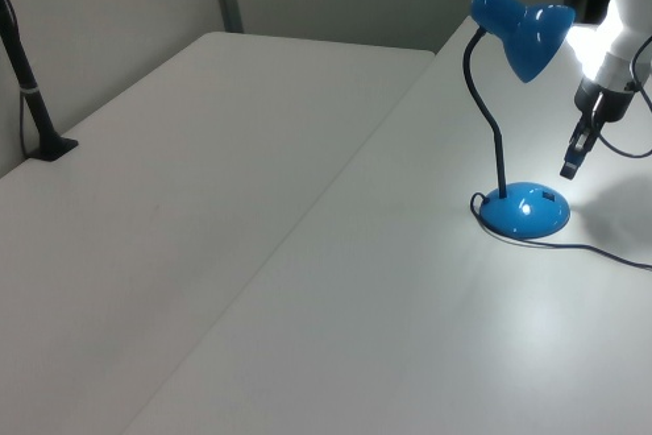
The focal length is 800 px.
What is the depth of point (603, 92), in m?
1.10
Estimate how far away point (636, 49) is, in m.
1.02
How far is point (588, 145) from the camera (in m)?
1.16
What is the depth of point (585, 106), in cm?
110.0
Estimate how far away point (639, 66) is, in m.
1.03
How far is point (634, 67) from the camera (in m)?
1.03
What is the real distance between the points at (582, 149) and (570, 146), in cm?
1.7
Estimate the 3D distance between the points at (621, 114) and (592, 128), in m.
0.04
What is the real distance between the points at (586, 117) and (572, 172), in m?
0.11
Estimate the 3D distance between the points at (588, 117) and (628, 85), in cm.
7.6
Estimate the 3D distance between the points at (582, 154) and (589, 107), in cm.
6.6
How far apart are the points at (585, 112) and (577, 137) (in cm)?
4.6
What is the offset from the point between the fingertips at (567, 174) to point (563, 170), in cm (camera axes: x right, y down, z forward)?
-0.8, -0.5, -1.0
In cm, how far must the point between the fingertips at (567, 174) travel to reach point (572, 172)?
2.4
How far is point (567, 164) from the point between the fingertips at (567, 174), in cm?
3.1
